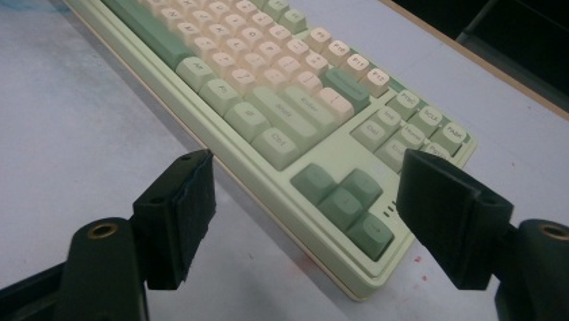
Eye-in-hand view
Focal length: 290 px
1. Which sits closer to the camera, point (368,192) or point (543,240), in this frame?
That would be point (543,240).
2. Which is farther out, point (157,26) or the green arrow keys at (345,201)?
Point (157,26) sits farther back.
